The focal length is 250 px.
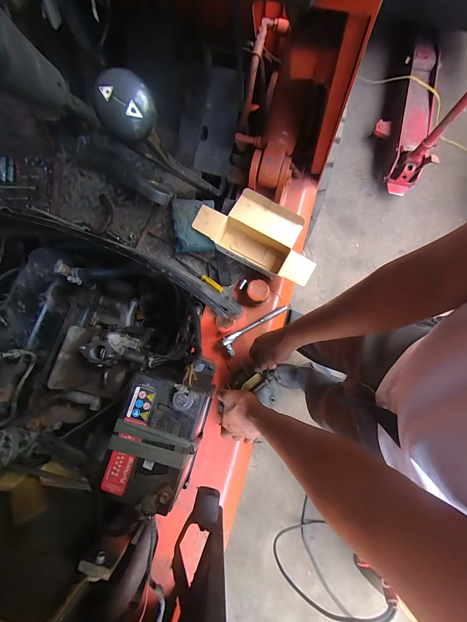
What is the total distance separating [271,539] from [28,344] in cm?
125.2

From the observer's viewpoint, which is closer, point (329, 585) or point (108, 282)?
point (108, 282)

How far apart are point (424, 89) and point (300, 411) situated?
1.750 meters

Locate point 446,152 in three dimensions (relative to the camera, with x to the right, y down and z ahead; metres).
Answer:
(1.269, -0.944, 1.496)

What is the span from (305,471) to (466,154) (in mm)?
2107

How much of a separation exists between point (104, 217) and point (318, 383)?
865 mm

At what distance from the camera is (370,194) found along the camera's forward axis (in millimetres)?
1461

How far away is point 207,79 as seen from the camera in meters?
0.593

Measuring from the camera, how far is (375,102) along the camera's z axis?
1438 millimetres

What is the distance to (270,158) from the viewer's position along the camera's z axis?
1.918 ft

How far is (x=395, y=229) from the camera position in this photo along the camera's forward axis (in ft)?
4.615

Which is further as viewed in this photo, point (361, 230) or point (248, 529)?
point (361, 230)

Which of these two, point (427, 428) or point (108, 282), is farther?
point (108, 282)

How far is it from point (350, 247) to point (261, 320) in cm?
102.0

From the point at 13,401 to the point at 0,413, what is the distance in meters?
0.043

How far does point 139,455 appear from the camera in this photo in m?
0.390

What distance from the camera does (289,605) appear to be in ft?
3.628

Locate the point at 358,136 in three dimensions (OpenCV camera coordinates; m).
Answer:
(0.760, -1.055, 1.525)

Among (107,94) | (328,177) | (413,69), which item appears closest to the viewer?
(107,94)

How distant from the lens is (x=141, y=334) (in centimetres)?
64.3

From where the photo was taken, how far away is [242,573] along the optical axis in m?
1.093

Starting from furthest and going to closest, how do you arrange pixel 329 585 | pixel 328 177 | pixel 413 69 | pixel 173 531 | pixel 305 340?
pixel 413 69, pixel 329 585, pixel 328 177, pixel 173 531, pixel 305 340

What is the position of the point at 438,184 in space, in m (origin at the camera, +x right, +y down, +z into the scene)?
(1.219, -0.753, 1.492)
